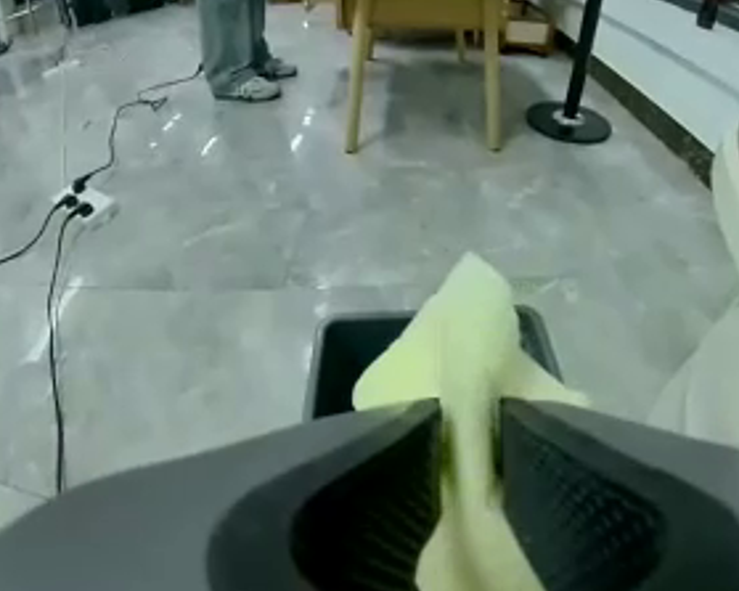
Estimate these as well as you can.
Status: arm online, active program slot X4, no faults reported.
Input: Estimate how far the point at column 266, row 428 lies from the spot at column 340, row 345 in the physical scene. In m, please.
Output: ~0.32 m
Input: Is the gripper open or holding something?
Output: The gripper is closed on a pale yellow cloth.
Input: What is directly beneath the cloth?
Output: A dark open container
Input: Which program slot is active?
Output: X4
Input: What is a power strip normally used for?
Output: Supplying electricity to several plugs
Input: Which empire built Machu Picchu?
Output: The Inca Empire
